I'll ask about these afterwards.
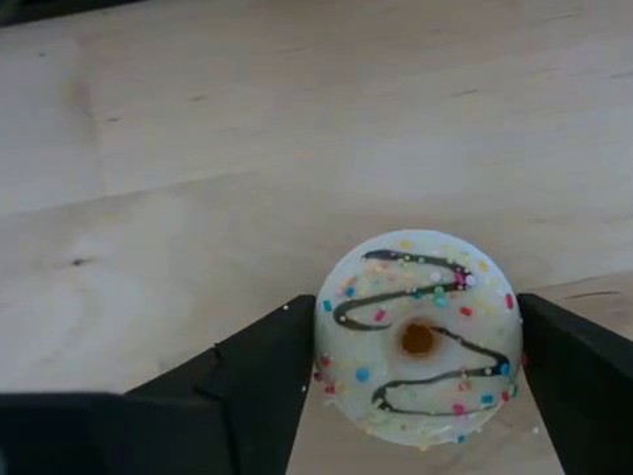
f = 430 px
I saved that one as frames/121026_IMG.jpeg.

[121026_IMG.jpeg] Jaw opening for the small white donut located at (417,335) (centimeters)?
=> 4.4 cm.
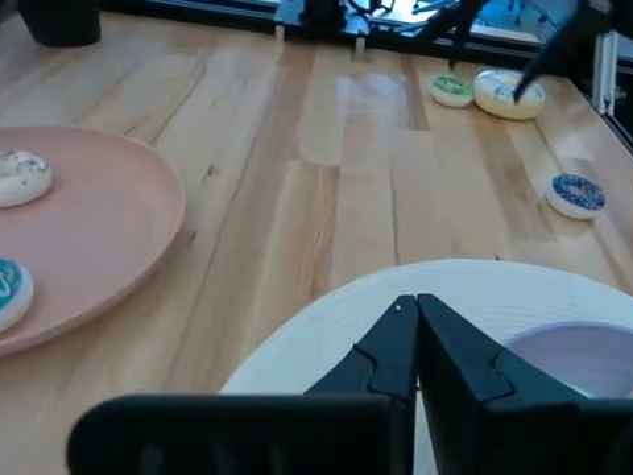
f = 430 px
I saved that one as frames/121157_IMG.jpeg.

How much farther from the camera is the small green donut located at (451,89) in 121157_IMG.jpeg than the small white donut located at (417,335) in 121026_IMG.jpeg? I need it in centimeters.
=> 40.7 cm.
